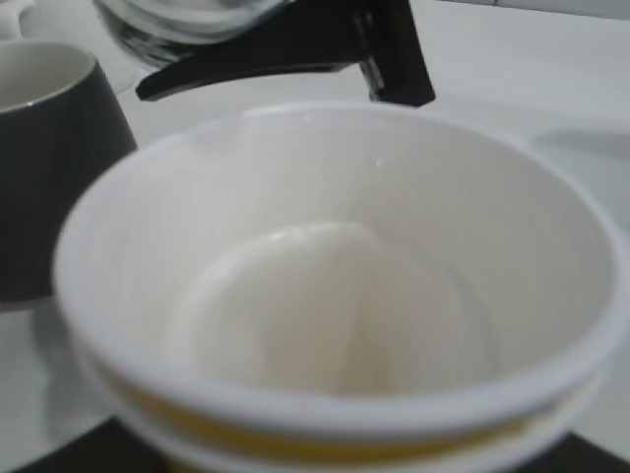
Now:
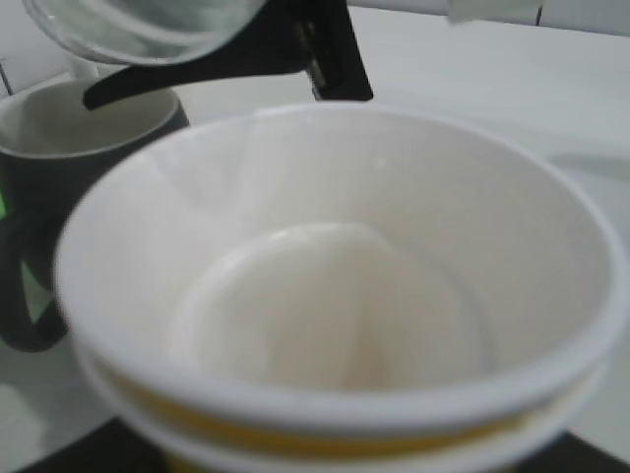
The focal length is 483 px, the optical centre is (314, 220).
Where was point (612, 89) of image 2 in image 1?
[567, 63]
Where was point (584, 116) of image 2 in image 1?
[538, 89]
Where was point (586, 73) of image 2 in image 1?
[541, 48]
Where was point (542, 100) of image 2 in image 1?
[497, 74]
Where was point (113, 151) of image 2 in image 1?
[14, 112]
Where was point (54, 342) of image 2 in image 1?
out of view
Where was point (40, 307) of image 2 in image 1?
out of view
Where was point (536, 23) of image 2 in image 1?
[493, 1]
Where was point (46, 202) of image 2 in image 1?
out of view
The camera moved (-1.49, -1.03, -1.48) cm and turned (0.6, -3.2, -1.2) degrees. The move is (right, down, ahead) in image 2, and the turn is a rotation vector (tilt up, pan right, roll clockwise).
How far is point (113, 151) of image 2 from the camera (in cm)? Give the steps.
In image 1: (14, 112)
Lens distortion: small
Without the rotation = (14, 112) rotated by (-0.6, 3.2, 1.2) degrees = (53, 115)
Parallax in x = 53 - 113 = -60 px
Pixels from centre = 53 - 314 = -261 px
Depth = (focal length * move right - pixels from centre * move ahead) / parallax = (483 * (-1.49) - (-261) * (-1.48)) / (-60) = (-719.67 - 386.28) / (-60) = -1105.95 / (-60) = 18.4 cm
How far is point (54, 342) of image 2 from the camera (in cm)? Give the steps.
In image 1: out of view, so can't triangulate
Estimated depth ≈ 20.2 cm
